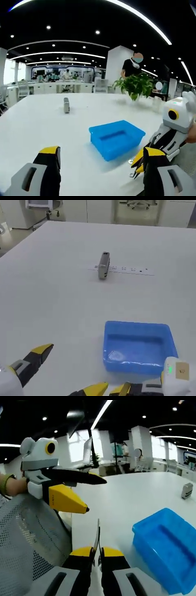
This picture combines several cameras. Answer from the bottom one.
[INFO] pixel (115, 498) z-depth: 35.4 cm
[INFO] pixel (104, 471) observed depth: 287.9 cm
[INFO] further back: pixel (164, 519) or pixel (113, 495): pixel (113, 495)
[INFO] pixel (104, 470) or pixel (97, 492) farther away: pixel (104, 470)
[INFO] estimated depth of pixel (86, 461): 74.4 cm
